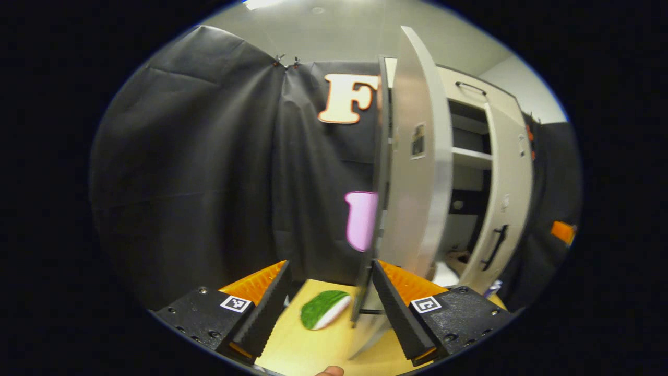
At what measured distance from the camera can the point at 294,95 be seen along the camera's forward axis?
69.4cm

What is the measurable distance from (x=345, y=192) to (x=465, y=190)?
0.538m

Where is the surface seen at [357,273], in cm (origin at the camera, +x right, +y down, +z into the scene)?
(12.0, 47.9, 76.0)

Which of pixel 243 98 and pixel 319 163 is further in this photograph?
pixel 319 163

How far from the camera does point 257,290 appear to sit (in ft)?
0.271

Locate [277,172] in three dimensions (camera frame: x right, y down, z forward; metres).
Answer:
(-0.259, -0.100, 0.729)

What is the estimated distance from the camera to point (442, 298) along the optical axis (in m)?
0.059

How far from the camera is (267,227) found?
0.729 m

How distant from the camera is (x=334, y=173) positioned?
0.723m

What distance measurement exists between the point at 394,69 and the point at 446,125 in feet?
1.301

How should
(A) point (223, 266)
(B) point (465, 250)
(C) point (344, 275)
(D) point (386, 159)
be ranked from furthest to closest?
(C) point (344, 275), (B) point (465, 250), (A) point (223, 266), (D) point (386, 159)

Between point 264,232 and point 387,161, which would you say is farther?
point 264,232

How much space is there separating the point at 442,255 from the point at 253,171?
0.898m

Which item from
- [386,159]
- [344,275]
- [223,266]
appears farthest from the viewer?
[344,275]

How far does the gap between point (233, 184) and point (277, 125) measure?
38.9 cm

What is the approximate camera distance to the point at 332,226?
757mm

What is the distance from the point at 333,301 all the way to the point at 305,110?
3.263ft

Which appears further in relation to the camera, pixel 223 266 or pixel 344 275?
pixel 344 275

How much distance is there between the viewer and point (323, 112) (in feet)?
2.283

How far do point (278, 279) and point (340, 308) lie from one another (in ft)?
2.275

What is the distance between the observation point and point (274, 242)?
773 mm

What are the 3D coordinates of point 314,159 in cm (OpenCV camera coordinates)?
(-8.9, -16.0, 72.6)

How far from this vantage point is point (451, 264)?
45.9 cm
